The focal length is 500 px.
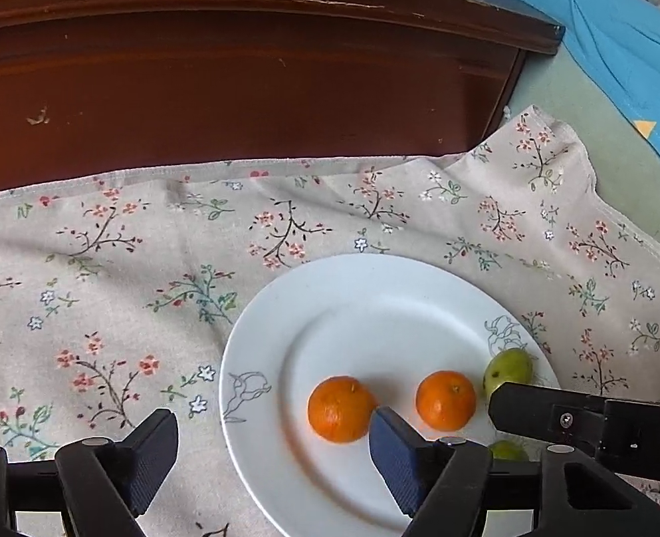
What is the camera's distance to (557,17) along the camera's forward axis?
361 millimetres

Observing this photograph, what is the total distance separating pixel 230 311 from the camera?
0.28m

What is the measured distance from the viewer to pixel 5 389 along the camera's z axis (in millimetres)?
205

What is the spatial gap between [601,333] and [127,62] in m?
0.39

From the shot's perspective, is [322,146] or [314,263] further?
[322,146]

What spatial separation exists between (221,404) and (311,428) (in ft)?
0.15

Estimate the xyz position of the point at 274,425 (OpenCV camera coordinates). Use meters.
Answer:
(-0.026, 0.074, 0.225)

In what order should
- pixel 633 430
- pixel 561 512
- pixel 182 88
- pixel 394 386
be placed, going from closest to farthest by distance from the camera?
pixel 561 512 < pixel 633 430 < pixel 394 386 < pixel 182 88

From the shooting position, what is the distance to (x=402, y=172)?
1.346ft

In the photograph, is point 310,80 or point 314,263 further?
point 310,80

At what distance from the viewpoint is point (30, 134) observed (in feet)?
0.86

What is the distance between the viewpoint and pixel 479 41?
35.1 centimetres

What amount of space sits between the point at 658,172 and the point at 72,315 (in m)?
0.40

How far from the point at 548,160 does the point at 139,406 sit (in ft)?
1.16

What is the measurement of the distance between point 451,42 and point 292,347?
255mm

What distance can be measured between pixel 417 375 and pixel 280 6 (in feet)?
0.74

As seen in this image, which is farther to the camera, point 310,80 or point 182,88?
point 310,80

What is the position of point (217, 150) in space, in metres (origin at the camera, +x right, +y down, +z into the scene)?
(-0.079, -0.084, 0.339)

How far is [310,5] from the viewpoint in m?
0.27

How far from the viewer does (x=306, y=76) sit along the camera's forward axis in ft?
1.05

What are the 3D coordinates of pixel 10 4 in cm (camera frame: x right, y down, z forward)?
(-15.9, -14.0, 18.9)

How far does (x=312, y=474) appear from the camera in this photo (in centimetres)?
21.5

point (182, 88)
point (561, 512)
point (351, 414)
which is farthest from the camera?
point (182, 88)
